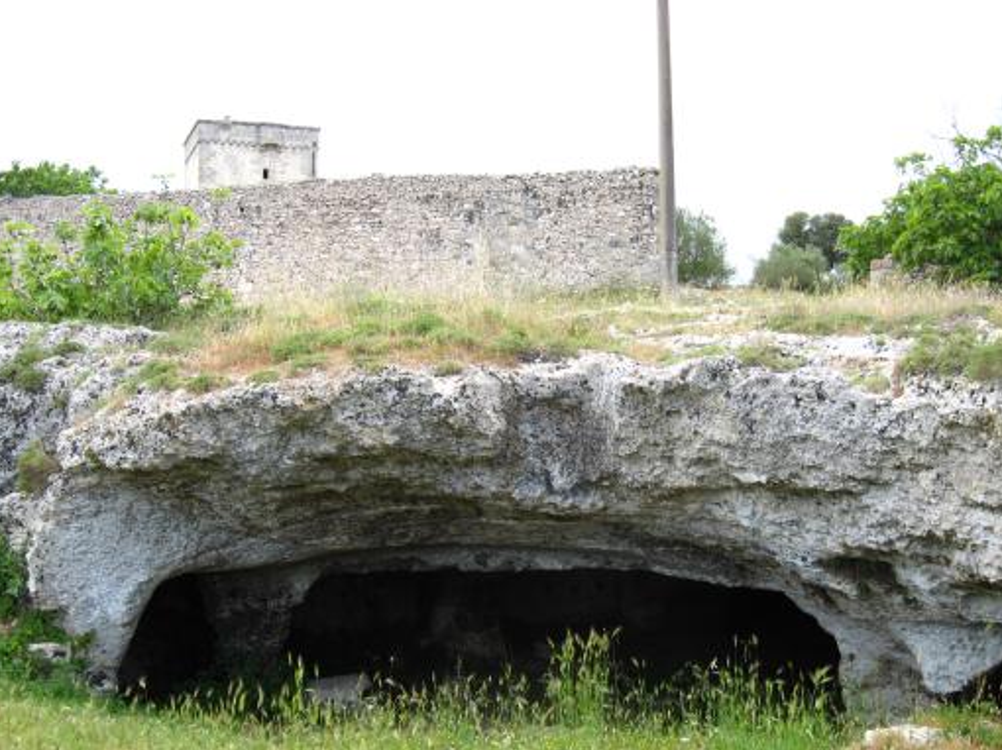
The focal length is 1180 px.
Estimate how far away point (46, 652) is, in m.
8.711
